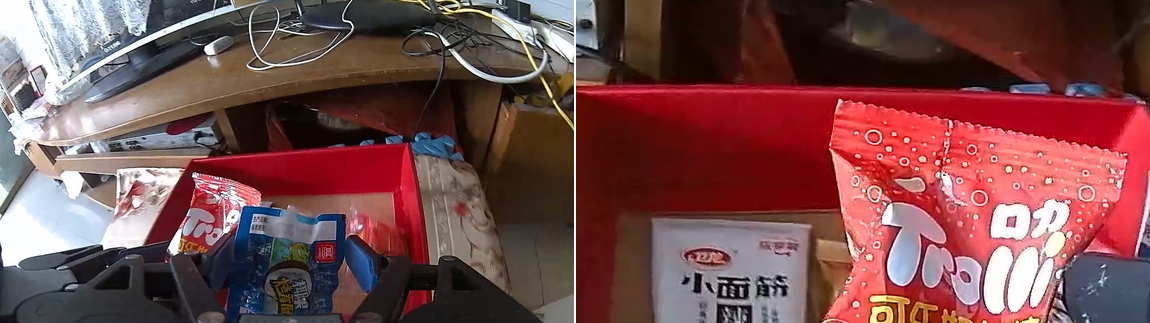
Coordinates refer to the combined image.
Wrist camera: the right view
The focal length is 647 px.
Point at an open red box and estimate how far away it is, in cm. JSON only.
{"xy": [577, 215], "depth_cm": 24.0}
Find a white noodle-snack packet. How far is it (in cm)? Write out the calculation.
Location: (730, 292)
Endpoints: (652, 296), (807, 303)
Span in pixels = √((807 − 652)² + (303 − 296)²) = 155 px
Actual span ≈ 6.4 cm
Depth = focal length × actual span / span in pixels = 647 × 6.4 / 155 = 26.7 cm
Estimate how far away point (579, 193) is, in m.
0.244
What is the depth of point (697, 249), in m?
0.269
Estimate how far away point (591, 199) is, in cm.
26.0
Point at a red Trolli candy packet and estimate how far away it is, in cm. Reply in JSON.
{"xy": [953, 292], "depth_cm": 14.3}
